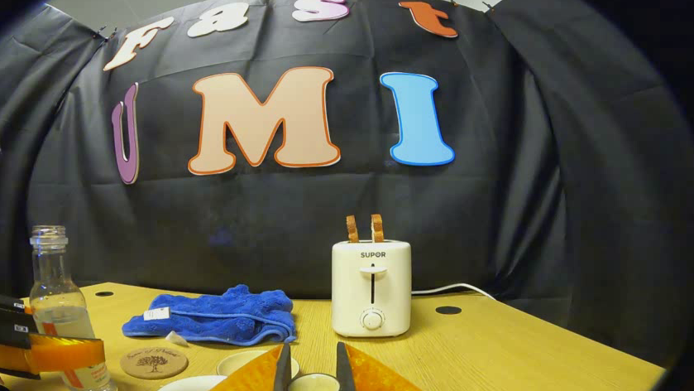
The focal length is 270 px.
For point column 247, row 172 and point column 329, row 368, how much farther from the camera is the first in cm? Roughly is fine. Leave out the unit.
Answer:
33
How far off is point column 243, row 76 from whoever took this picture in cm? Roughly is fine. Leave out the unit.
Answer:
62
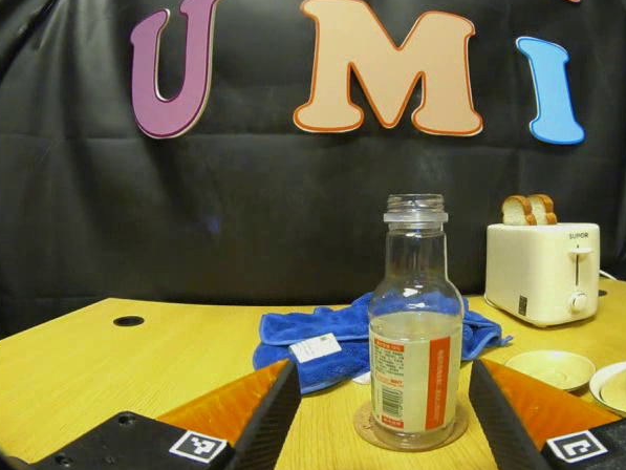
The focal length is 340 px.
How far off is point column 511, row 298 from whoever took this picture in cm? Roughly is fine. Leave out the unit.
Answer:
42
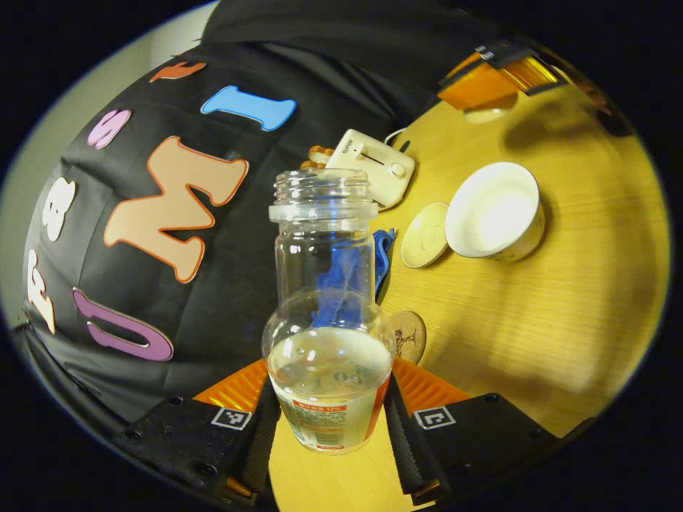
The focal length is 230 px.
How far off is point column 477, row 140 from whoever took this picture in cm? Roughly is fine. Leave out the unit.
Answer:
25
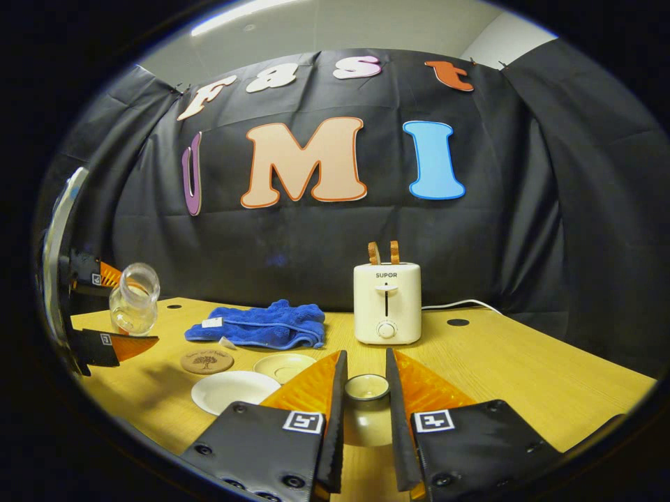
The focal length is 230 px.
How far off is point column 192, row 237 from whoever took this picture in cm? Roughly is fine. Leave out the unit.
Answer:
65
